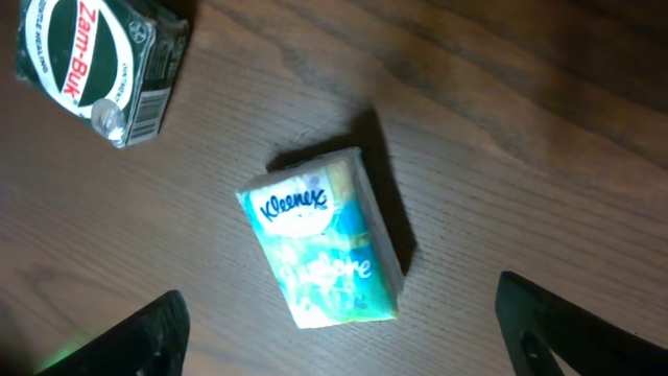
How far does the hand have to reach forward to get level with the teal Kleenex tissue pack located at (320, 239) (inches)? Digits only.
1.6
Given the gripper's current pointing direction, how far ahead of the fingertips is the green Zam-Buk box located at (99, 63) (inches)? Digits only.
3.1
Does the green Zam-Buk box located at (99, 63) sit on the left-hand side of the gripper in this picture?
yes
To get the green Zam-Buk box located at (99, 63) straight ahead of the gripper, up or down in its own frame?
up
